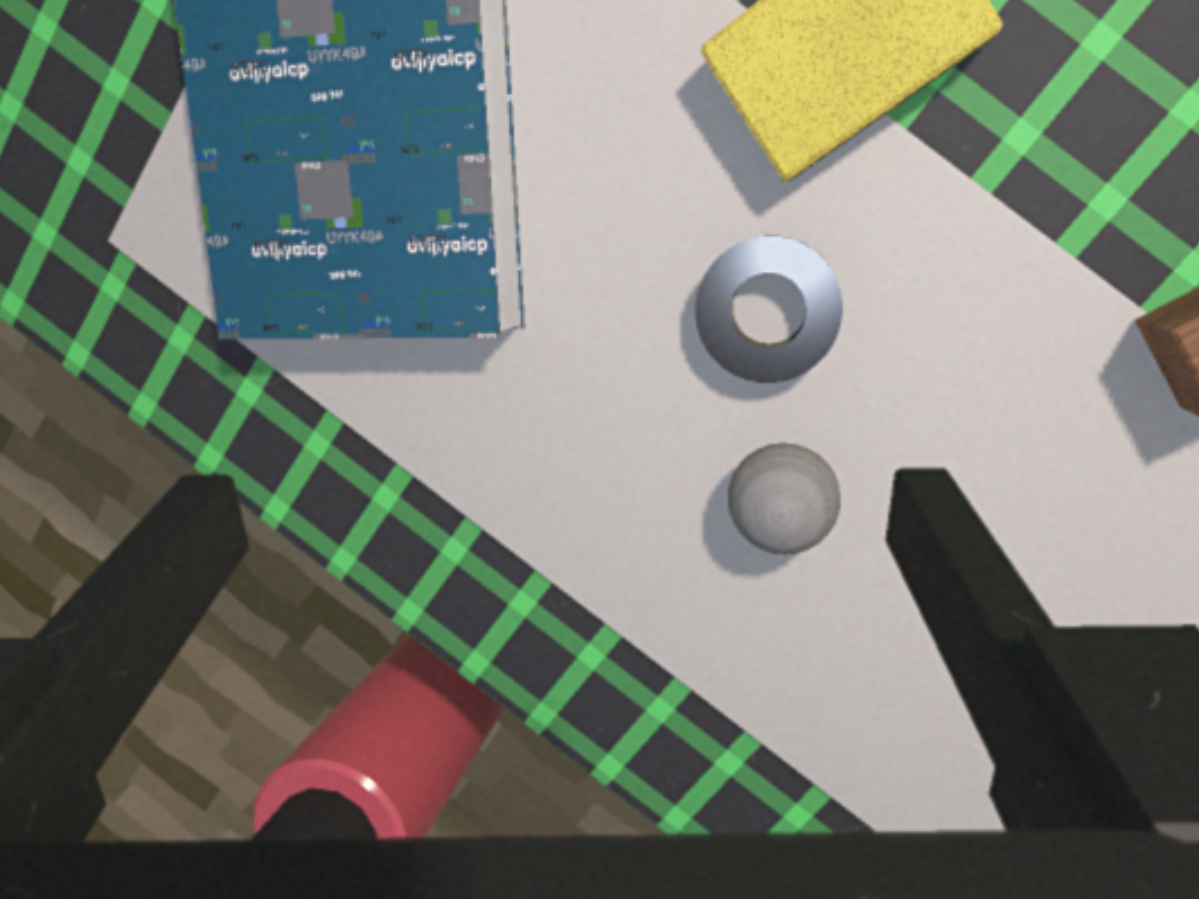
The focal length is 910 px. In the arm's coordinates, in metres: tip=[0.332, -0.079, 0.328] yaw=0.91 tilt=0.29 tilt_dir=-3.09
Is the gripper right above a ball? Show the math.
Ball: at (783, 499)
Spot straight below the gripper: (713, 332)
Error right in the image ≈ 0.032 m
Error up in the image ≈ -0.064 m
Image right, in the arm's axes = (cos(yaw), sin(yaw)) = (cos(0.91), sin(0.91)) = (0.614, 0.790)
Image up, in the arm's axes = (-sin(yaw), cos(yaw)) = (-0.790, 0.614)
Move = error right · image right + error up · image up = 0.032 · (0.614, 0.790) + (-0.064) · (-0.790, 0.614) = (0.070, -0.014) m
New position = tip + move = (0.332, -0.079) + (0.070, -0.014) = (0.402, -0.093) m
Distance to move = √(0.070² + (-0.014)²) = 0.071 m
Lined up (within 0.02 m)? 0.071 ≥ 0.02, so no
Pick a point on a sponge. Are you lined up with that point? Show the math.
Sponge: at (850, 34)
Spot straight below the gripper: (713, 332)
Error right in the image ≈ 0.051 m
Error up in the image ≈ 0.113 m
Image right, in the arm's axes = (cos(yaw), sin(yaw)) = (cos(0.91), sin(0.91)) = (0.614, 0.790)
Image up, in the arm's axes = (-sin(yaw), cos(yaw)) = (-0.790, 0.614)
Move = error right · image right + error up · image up = 0.051 · (0.614, 0.790) + 0.113 · (-0.790, 0.614) = (-0.058, 0.110) m
New position = tip + move = (0.332, -0.079) + (-0.058, 0.110) = (0.274, 0.031) m
Distance to move = √((-0.058)² + 0.110²) = 0.124 m
Lined up (within 0.02 m)? 0.124 ≥ 0.02, so no
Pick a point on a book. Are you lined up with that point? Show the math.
Book: at (350, 113)
Spot straight below the gripper: (713, 332)
Error right in the image ≈ -0.150 m
Error up in the image ≈ 0.091 m
Image right, in the arm's axes = (cos(yaw), sin(yaw)) = (cos(0.91), sin(0.91)) = (0.614, 0.790)
Image up, in the arm's axes = (-sin(yaw), cos(yaw)) = (-0.790, 0.614)
Move = error right · image right + error up · image up = -0.150 · (0.614, 0.790) + 0.091 · (-0.790, 0.614) = (-0.164, -0.063) m
New position = tip + move = (0.332, -0.079) + (-0.164, -0.063) = (0.168, -0.142) m
Distance to move = √((-0.164)² + (-0.063)²) = 0.176 m
Lined up (within 0.02 m)? 0.176 ≥ 0.02, so no
